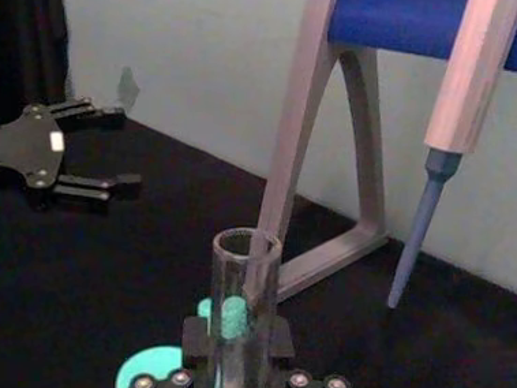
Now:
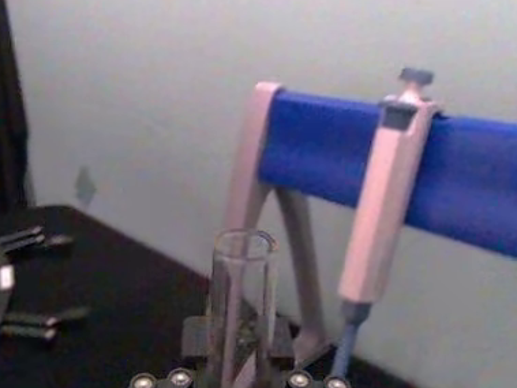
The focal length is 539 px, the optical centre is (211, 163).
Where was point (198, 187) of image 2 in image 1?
[249, 80]
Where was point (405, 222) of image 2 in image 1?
[506, 66]
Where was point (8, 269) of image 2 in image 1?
[59, 135]
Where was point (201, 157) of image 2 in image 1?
[253, 47]
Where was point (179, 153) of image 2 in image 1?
[229, 44]
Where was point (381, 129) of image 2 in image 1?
out of view
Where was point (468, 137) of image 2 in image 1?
out of view
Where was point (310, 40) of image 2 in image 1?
out of view
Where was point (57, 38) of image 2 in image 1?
out of view
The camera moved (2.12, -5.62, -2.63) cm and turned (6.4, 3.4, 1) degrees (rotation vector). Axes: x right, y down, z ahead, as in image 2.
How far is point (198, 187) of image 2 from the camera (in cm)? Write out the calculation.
Match in image 1: (249, 80)
Lens distortion: small
With the camera's turn undone = (249, 80) rotated by (-6.4, -3.4, -1) degrees = (216, 141)
Shift in y = 141 - 187 = -46 px
Pixels from centre = 141 - 163 = -22 px
Depth = (focal length · move down - pixels from centre · move ahead) / shift = (539 · (-5.62) - (-22) · (-2.63)) / (-46) = (-3029.18 - 57.86) / (-46) = -3087.04 / (-46) = 67.1 cm
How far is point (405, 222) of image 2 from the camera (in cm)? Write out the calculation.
Match in image 1: (506, 66)
Lens distortion: small
With the camera's turn undone = (506, 66) rotated by (-6.4, -3.4, -1) degrees = (461, 125)
Shift in y = 125 - 222 = -97 px
Pixels from centre = 125 - 163 = -38 px
Depth = (focal length · move down - pixels from centre · move ahead) / shift = (539 · (-5.62) - (-38) · (-2.63)) / (-97) = (-3029.18 - 99.94) / (-97) = -3129.12 / (-97) = 32.3 cm
